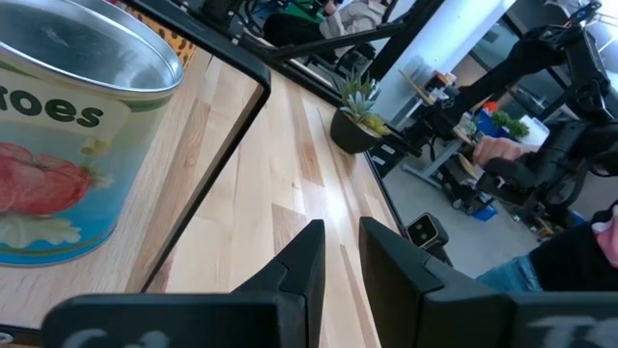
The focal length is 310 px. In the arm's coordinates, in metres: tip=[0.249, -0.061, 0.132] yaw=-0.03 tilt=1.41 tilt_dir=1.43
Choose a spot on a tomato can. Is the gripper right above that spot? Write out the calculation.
Tomato can: at (67, 135)
Going straight down, the gripper lands: below the picture
Offset right in the picture ≈ -0.092 m
Offset up in the picture ≈ 0.009 m
Picture right, in the arm's axes = (cos(yaw), sin(yaw)) = (cos(-0.03), sin(-0.03)) = (1.000, -0.030)
Picture up, in the arm's axes = (-sin(yaw), cos(yaw)) = (0.030, 1.000)
Move = offset right × picture right + offset up × picture up = -0.092 × (1.000, -0.030) + 0.009 × (0.030, 1.000) = (-0.092, 0.012) m
Goal = tip + move = (0.249, -0.061) + (-0.092, 0.012) = (0.157, -0.049) m
Distance to move = √((-0.092)² + 0.012²) = 0.093 m
Lined up (within 0.02 m)? 0.093 ≥ 0.02, so no
